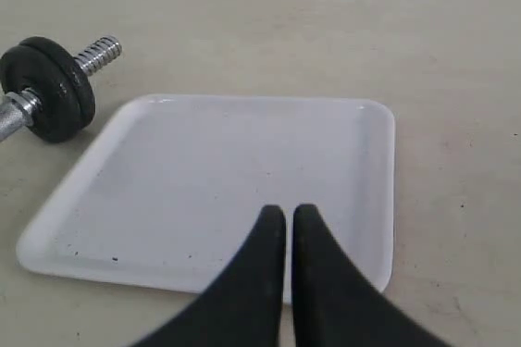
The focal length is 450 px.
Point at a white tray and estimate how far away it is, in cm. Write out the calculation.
Location: (157, 206)
Edge pixels: (53, 194), (393, 202)
Apparent span = √((393 - 53)² + (202 - 194)²) = 340 px
True span ≈ 26.7 cm
Depth = focal length × true span / apparent span = 450 × 26.7 / 340 = 35.3 cm
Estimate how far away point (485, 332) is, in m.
0.251
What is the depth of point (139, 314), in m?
0.284
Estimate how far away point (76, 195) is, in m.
0.366
